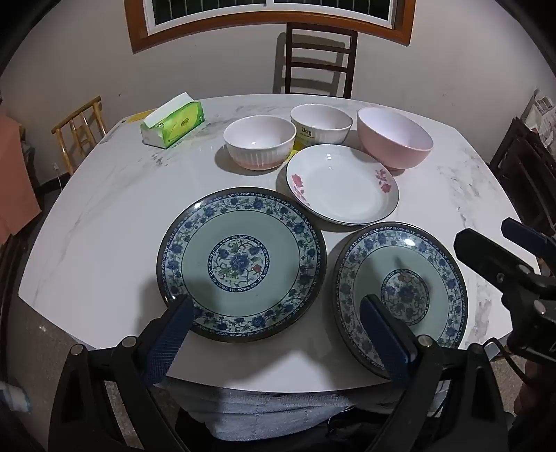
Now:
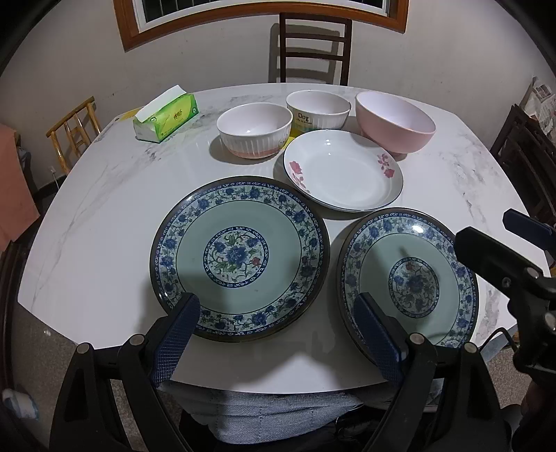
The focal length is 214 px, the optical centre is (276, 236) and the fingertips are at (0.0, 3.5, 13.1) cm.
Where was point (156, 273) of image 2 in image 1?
[162, 276]
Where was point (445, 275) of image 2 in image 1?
[435, 286]
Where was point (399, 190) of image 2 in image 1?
[394, 204]
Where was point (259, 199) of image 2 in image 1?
[262, 210]
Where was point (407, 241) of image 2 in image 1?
[400, 253]
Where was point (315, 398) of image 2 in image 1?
[309, 398]
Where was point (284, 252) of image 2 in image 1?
[284, 261]
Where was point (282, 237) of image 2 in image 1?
[282, 247]
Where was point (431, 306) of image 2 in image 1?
[421, 315]
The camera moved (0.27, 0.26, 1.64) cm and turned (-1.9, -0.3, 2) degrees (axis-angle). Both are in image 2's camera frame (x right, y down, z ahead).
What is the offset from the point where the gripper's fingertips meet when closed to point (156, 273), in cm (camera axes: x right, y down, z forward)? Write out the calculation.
Match in image 1: (162, 276)
Lens distortion: too large to triangulate
Estimated depth ≈ 20.1 cm
Right of the camera ≈ -12.9 cm
Down from the camera ≈ 4.0 cm
From the fingertips = (right, down, depth) - fingertips = (-12.9, 4.0, 20.1) - (0.0, 3.5, 13.1) = (-12.9, 0.5, 7.0) cm
Between the fingers? no
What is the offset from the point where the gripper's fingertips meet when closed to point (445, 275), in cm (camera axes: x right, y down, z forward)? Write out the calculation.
Match in image 1: (435, 286)
Lens distortion: too large to triangulate
Estimated depth ≈ 19.9 cm
Right of the camera ≈ 20.6 cm
Down from the camera ≈ 4.8 cm
From the fingertips = (right, down, depth) - fingertips = (20.6, 4.8, 19.9) - (0.0, 3.5, 13.1) = (20.6, 1.3, 6.8) cm
Between the fingers? no
